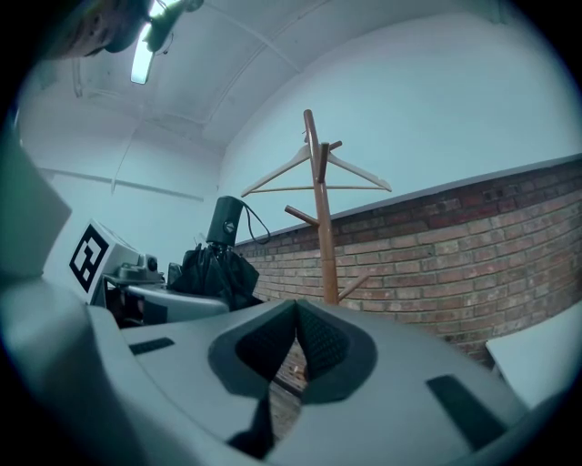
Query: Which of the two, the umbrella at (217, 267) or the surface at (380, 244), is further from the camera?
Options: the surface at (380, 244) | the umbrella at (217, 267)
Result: the surface at (380, 244)
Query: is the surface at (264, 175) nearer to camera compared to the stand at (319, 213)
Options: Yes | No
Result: No
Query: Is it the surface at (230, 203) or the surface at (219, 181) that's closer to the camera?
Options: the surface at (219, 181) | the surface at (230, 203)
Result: the surface at (230, 203)
